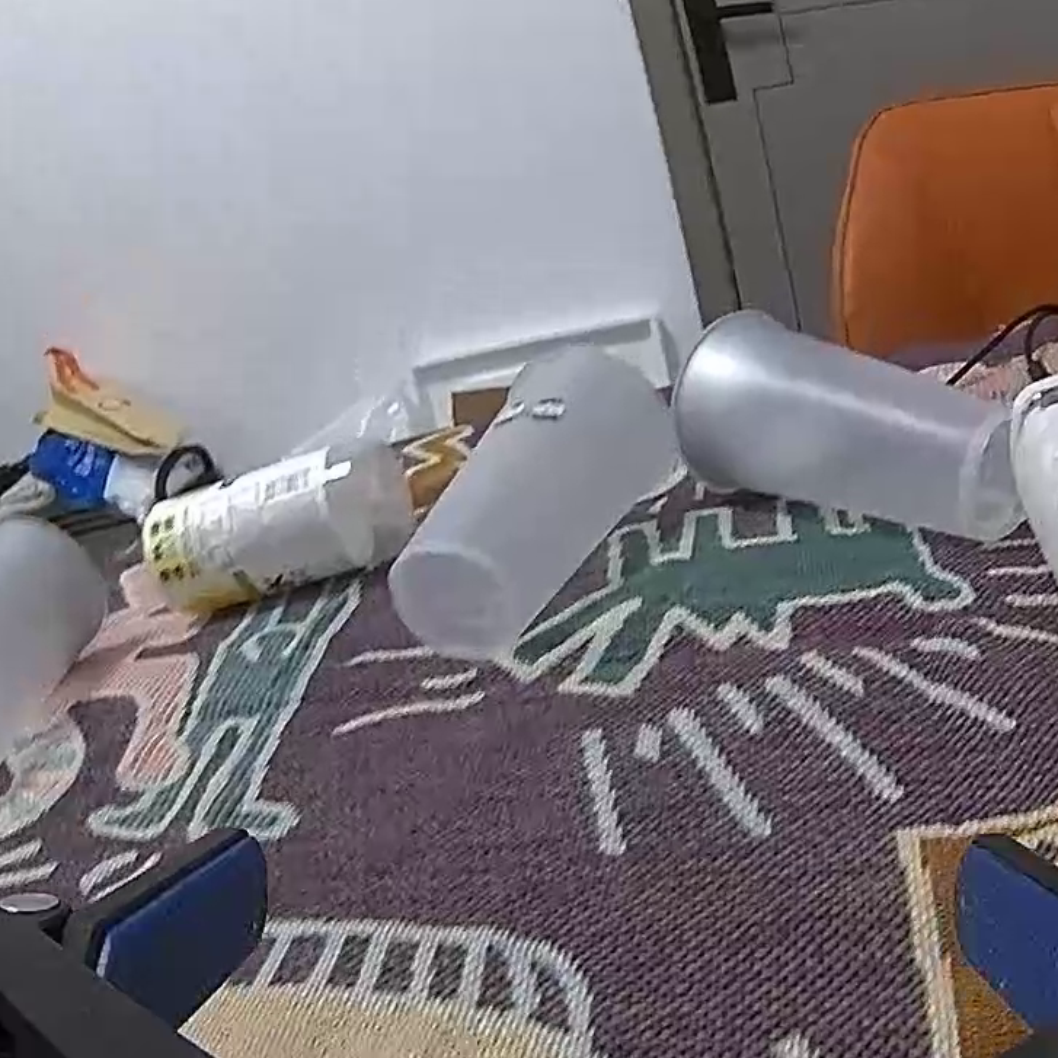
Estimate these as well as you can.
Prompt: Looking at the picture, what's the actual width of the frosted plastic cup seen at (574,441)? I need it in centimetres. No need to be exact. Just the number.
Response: 7

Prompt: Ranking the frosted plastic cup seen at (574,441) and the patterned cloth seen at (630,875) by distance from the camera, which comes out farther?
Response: frosted plastic cup

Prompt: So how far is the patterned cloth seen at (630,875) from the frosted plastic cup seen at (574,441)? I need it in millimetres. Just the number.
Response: 226

